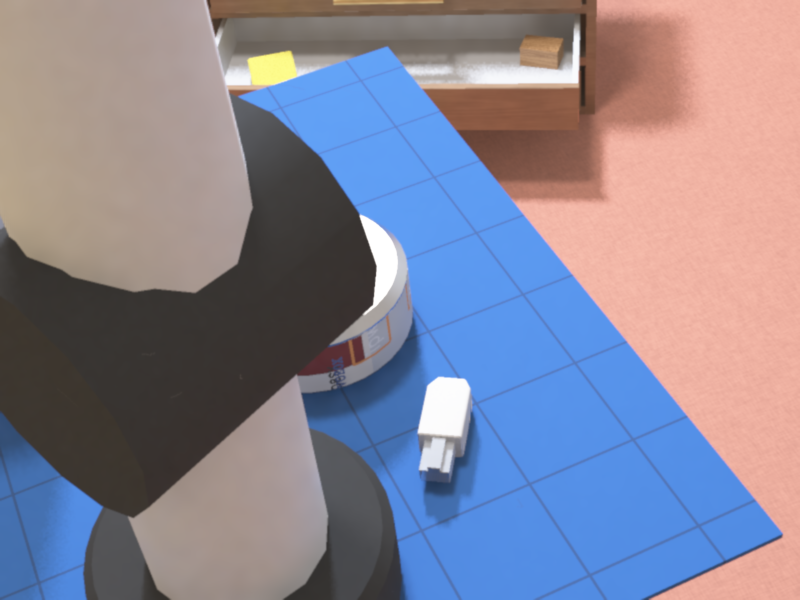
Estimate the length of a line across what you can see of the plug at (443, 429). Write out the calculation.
Actual span ≈ 1.9 cm
Edges: (419, 425), (466, 434)
Apparent span = sqrt((466 - 419)^2 + (434 - 425)^2) = 48 px
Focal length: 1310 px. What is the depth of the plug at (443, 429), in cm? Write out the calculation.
Distance from the camera = focal length * actual span / apparent span = 1310 * 1.9 / 48 = 51.9 cm
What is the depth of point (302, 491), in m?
0.42
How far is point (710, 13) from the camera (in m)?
2.27
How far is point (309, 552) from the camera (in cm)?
43.8
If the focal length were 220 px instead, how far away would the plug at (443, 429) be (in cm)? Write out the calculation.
Distance from the camera = focal length * actual span / apparent span = 220 * 1.9 / 48 = 8.7 cm
